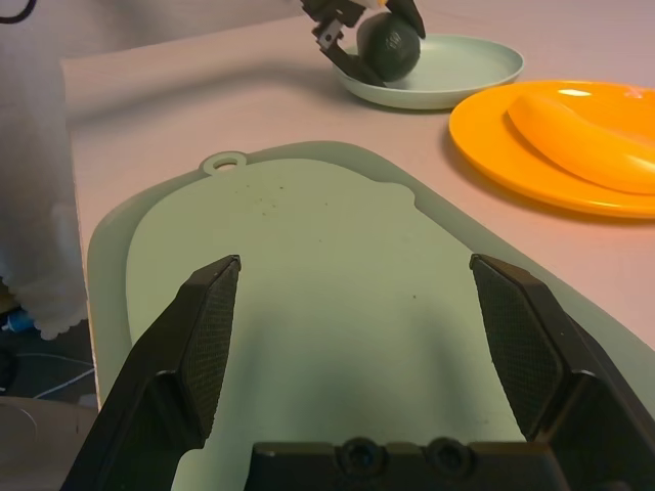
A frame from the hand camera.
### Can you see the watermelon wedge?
nope

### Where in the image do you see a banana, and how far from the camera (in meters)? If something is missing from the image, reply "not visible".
584,133, 0.270 meters

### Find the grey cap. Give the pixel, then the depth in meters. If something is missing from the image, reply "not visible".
not visible

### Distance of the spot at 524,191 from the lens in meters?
roughly 0.258 meters

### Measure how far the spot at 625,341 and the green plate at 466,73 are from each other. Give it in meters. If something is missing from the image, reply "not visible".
roughly 0.329 meters

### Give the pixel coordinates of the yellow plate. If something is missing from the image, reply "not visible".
513,154

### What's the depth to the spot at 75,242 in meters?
roughly 0.945 meters

